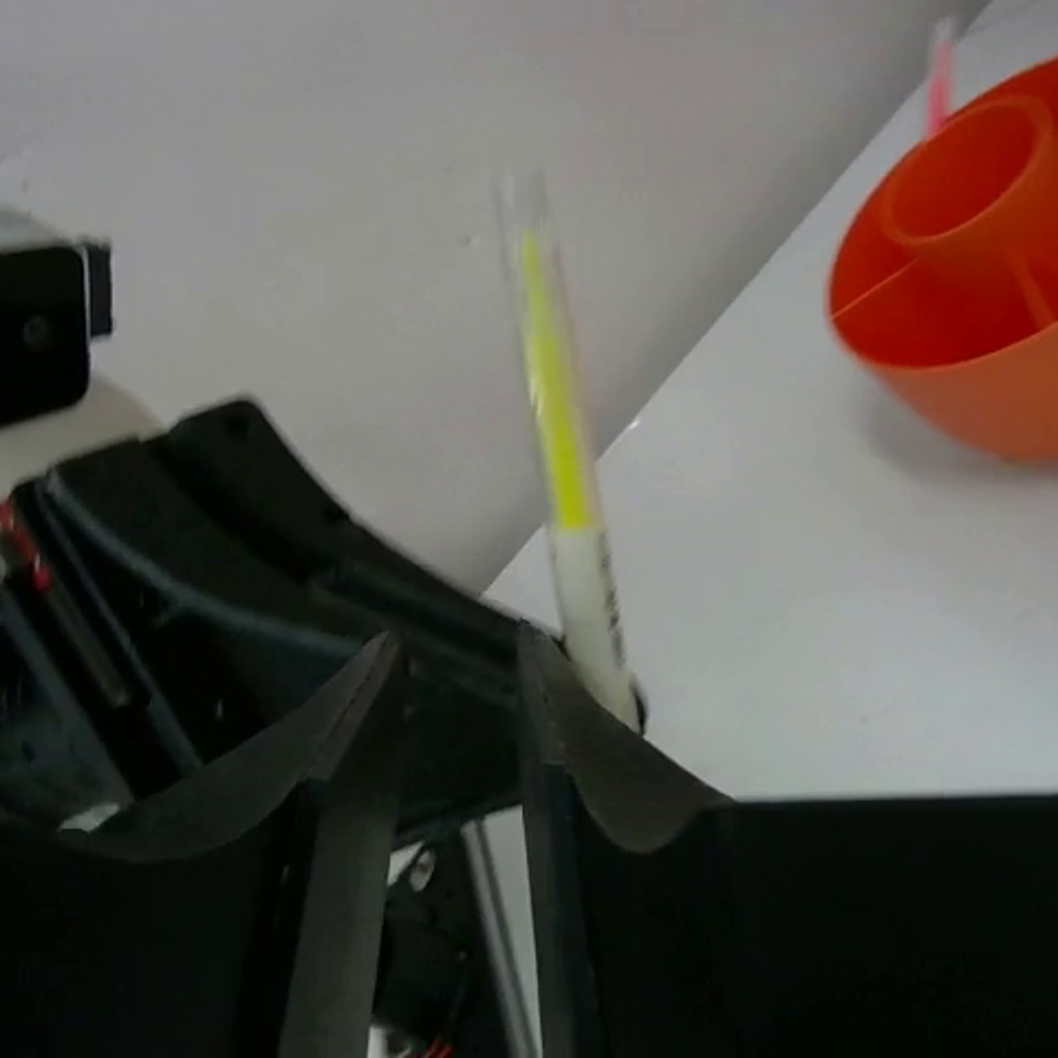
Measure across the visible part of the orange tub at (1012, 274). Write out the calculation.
True size ≈ 15.7 cm
Edges: (1010, 80), (1010, 455)
Apparent size = 455 - 80 = 375 px
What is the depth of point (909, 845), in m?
0.033
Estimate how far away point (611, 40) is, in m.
0.551
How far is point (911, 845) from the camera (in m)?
0.033
